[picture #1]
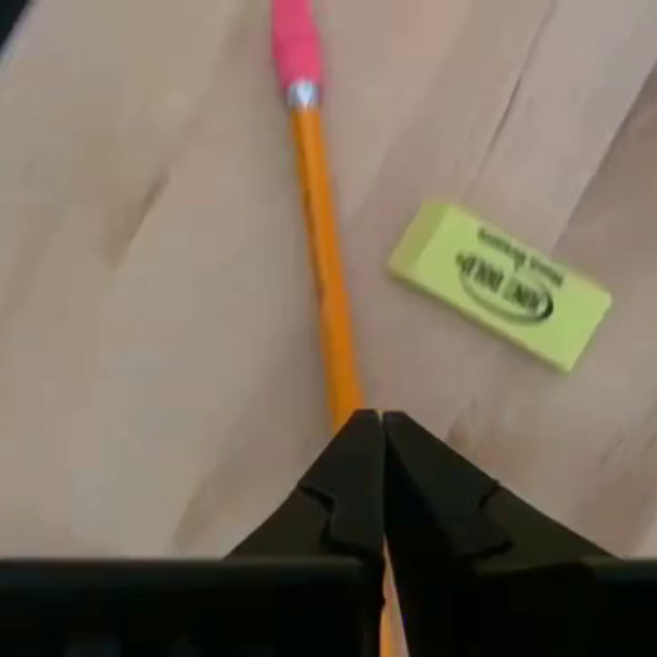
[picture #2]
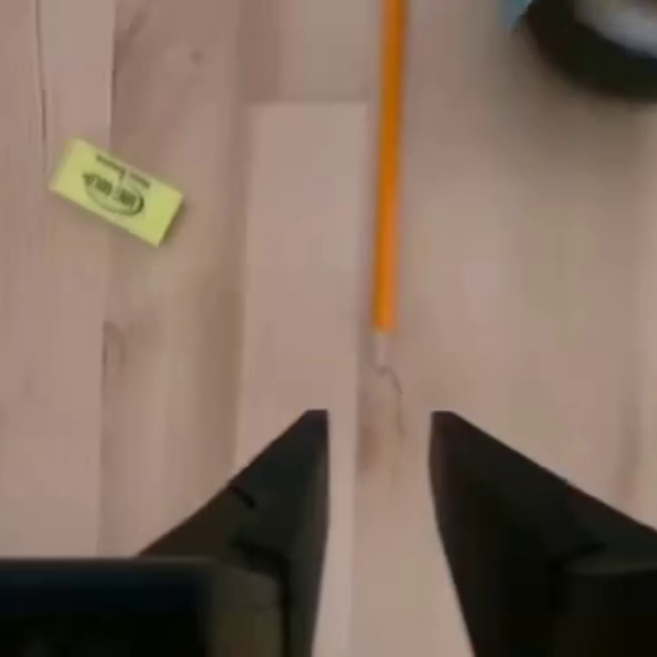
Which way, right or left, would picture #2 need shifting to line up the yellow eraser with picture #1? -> right
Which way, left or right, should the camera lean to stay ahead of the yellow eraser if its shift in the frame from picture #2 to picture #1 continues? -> right
